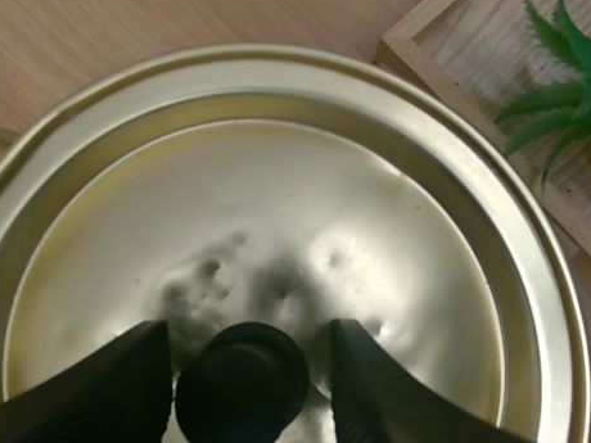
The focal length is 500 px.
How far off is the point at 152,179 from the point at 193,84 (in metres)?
0.029

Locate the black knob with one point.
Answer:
(242, 389)

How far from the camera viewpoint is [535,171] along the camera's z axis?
0.573 feet

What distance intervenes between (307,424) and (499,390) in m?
0.051

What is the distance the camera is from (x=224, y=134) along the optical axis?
0.140 metres

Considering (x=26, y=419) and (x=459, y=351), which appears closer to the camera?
(x=26, y=419)

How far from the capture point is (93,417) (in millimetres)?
88

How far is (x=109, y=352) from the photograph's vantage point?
0.106 m

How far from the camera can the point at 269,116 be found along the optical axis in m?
0.139

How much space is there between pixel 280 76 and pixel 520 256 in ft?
0.256

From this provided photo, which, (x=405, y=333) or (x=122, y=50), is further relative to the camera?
(x=122, y=50)

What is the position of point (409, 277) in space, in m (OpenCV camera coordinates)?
(0.031, 0.015, 0.135)

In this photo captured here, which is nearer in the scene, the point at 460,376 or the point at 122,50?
the point at 460,376

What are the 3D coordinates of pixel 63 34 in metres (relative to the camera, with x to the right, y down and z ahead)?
(-0.098, -0.080, 0.211)

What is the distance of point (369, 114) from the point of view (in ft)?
0.434

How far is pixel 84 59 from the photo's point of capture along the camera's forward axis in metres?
0.210

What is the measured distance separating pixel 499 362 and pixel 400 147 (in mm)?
63

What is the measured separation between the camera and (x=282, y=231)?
138mm
